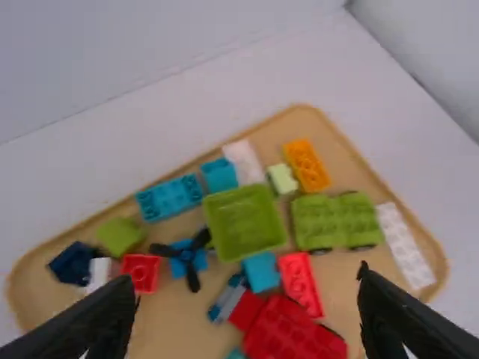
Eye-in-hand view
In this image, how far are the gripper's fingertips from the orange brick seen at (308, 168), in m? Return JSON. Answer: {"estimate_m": 0.253}
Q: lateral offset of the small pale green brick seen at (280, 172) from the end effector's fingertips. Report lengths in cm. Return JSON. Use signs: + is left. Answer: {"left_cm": -3.6}
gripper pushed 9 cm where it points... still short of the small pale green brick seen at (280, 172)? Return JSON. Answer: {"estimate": true}
